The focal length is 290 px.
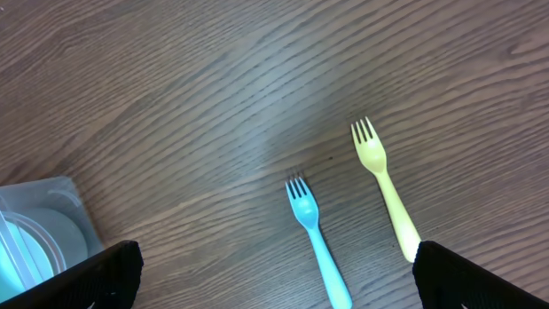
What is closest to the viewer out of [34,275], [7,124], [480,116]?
[34,275]

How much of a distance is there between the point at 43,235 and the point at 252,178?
20.5 cm

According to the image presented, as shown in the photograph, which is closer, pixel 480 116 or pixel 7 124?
pixel 480 116

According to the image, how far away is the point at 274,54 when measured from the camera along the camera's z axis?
0.932ft

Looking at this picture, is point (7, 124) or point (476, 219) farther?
point (7, 124)

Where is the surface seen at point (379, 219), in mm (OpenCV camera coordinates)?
(109, 68, 299)

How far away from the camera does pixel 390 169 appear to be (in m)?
0.291

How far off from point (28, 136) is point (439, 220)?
0.452 m

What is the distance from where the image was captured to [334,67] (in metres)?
0.281

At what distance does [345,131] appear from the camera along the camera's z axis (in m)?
0.289

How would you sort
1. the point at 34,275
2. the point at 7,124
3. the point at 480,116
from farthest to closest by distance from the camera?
the point at 7,124 > the point at 480,116 > the point at 34,275

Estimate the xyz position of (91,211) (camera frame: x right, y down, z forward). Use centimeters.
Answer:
(-20.7, 6.5, 32.3)

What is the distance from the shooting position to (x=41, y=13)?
29.6 cm

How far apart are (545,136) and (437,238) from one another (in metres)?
0.140

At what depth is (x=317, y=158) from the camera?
0.295m

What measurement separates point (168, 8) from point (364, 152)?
0.800ft

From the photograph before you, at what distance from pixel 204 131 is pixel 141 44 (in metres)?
0.110

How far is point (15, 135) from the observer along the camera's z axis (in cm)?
31.7

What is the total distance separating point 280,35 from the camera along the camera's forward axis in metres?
0.281

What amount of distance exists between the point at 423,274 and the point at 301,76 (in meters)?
0.228

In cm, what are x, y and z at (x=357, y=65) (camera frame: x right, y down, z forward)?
(8.1, -8.7, 27.9)

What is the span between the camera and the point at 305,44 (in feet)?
0.921

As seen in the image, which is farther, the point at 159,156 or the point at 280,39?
the point at 159,156
